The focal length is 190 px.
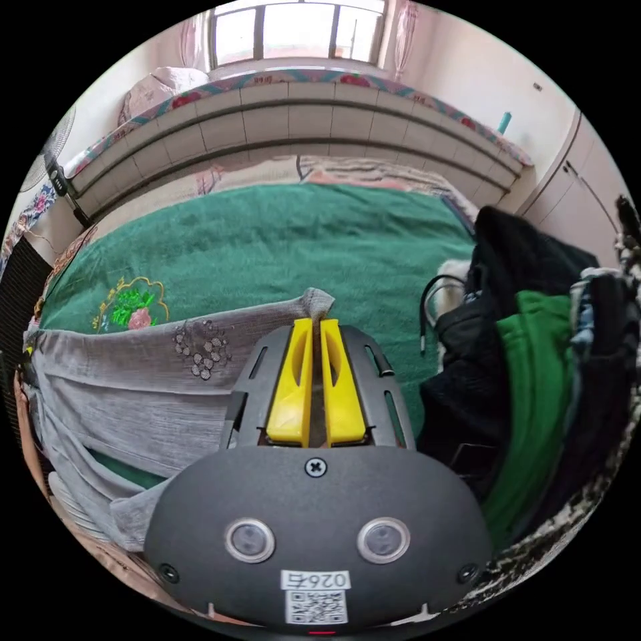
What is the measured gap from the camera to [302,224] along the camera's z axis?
50.0 centimetres

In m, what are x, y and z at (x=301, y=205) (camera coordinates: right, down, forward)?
(-0.056, -0.379, 0.519)

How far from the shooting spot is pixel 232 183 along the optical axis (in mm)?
602

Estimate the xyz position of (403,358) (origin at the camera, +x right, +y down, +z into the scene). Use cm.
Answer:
(19.4, 7.2, 40.3)

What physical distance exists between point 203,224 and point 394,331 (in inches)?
25.46

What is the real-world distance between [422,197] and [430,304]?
1.721ft

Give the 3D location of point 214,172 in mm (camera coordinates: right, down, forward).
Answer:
(-513, -749, 643)

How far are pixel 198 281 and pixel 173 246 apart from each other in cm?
20.6

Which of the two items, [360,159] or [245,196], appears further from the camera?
[360,159]

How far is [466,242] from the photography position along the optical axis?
55.9cm

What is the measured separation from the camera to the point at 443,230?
1.838 ft

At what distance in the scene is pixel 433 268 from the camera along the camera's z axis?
49.0 cm

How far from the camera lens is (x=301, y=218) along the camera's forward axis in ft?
1.659

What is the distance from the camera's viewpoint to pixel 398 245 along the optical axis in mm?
511

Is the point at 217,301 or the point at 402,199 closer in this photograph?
the point at 217,301

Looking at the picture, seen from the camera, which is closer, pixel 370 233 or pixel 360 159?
pixel 370 233

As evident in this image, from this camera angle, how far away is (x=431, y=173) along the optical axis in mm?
813

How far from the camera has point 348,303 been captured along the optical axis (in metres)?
0.432

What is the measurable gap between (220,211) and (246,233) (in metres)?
0.153

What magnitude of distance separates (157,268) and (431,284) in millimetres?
812

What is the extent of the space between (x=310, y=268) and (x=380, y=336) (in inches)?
9.29
